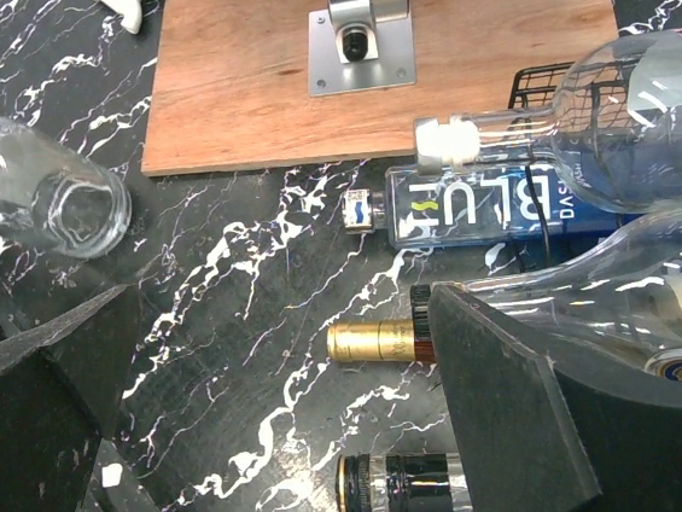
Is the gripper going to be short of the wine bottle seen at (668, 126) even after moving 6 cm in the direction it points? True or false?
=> True.
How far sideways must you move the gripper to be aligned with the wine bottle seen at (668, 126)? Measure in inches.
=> right by 7.0
